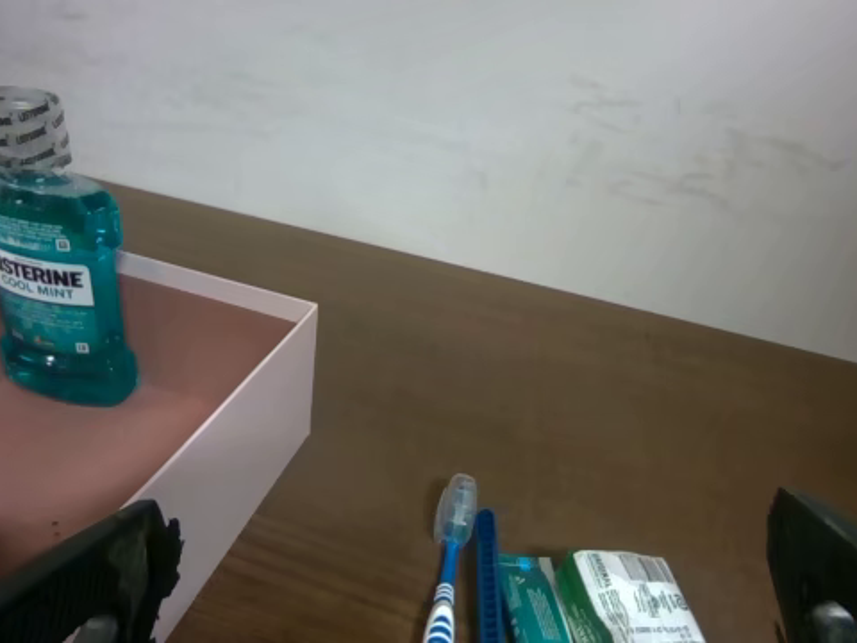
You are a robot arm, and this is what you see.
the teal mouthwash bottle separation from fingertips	28.9cm.
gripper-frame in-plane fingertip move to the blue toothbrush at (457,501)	0.5cm right, 14.5cm down.
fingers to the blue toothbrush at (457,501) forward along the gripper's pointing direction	17.0cm.
